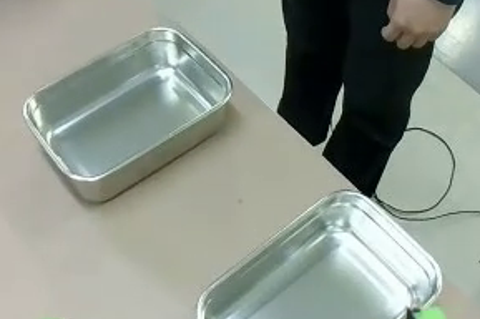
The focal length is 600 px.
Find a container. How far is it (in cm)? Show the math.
Pixel: (150, 100)
Edges: (52, 158), (212, 60)
Apparent size = √((212 - 52)² + (158 - 60)²) = 188 px
Physical size ≈ 18.9 cm
Distance from the camera = focal length · physical size / apparent size = 600 · 18.9 / 188 = 60.3 cm
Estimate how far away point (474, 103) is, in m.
1.785
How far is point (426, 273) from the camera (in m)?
0.473
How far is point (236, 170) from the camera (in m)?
0.586
